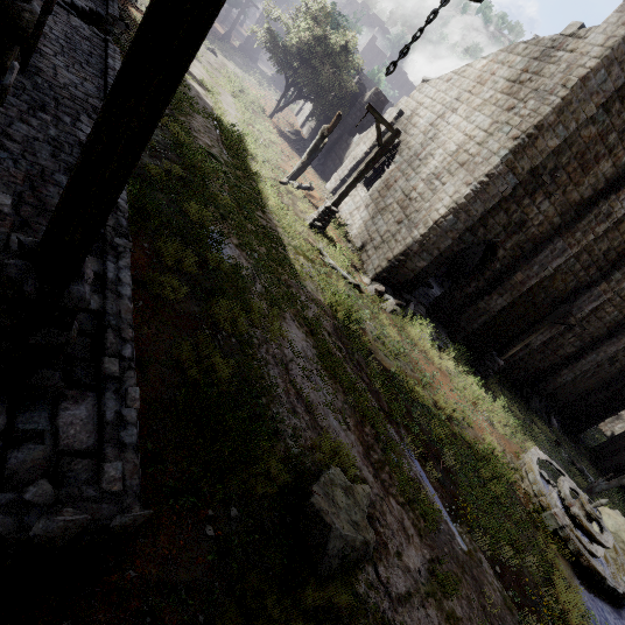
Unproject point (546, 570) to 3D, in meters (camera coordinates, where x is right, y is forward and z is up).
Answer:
(5.46, 8.44, -6.00)

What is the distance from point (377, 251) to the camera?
1624 cm

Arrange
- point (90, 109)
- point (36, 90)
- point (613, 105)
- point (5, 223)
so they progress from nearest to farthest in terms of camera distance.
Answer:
point (5, 223) < point (36, 90) < point (90, 109) < point (613, 105)

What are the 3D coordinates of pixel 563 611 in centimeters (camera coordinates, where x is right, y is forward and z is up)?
(537, 772, -637)

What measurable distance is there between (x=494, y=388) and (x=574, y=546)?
774 centimetres

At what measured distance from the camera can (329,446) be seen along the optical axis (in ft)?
20.6

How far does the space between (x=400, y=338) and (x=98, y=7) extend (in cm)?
1455

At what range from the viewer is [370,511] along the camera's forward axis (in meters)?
6.14

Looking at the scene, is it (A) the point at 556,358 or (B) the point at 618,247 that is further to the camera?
(A) the point at 556,358

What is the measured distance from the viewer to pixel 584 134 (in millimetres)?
12436

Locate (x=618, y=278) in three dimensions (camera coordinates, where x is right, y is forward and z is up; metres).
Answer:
(14.31, 16.56, 1.61)

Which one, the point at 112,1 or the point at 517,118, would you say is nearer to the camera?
the point at 517,118

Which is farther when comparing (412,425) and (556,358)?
(556,358)

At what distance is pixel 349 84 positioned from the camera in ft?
85.4

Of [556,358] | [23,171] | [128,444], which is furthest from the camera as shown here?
[556,358]

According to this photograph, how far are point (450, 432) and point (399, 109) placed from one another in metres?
17.2

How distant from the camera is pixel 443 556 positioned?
6.51 meters

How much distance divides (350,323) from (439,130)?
11.3m

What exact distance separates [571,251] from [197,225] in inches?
595

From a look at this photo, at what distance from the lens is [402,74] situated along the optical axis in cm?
7820

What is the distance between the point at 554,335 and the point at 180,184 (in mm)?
19619

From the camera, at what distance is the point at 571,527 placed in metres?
10.5

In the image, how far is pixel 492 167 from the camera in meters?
12.5
